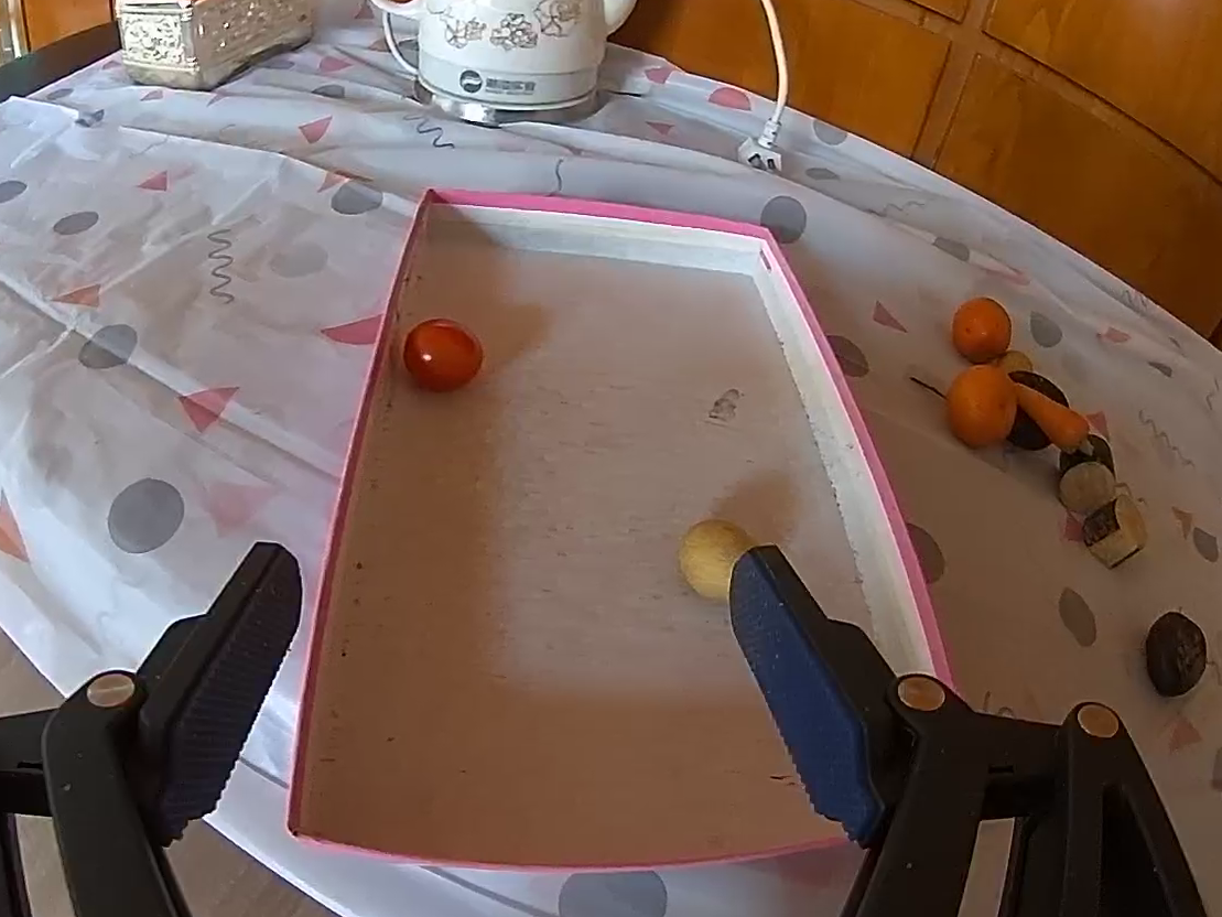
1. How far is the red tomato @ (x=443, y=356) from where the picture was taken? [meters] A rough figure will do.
Estimated at 0.26 meters.
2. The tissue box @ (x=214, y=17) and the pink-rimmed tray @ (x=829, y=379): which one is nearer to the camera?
The pink-rimmed tray, by the look of it.
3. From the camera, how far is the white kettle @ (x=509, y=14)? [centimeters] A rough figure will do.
Maybe 44 centimeters.
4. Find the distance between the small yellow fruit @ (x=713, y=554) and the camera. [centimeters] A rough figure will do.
The small yellow fruit @ (x=713, y=554) sits about 20 centimeters away.
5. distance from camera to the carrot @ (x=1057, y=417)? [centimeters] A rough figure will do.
It's 27 centimeters away.
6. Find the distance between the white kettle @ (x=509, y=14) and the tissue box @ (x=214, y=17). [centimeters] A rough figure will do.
Roughly 27 centimeters.
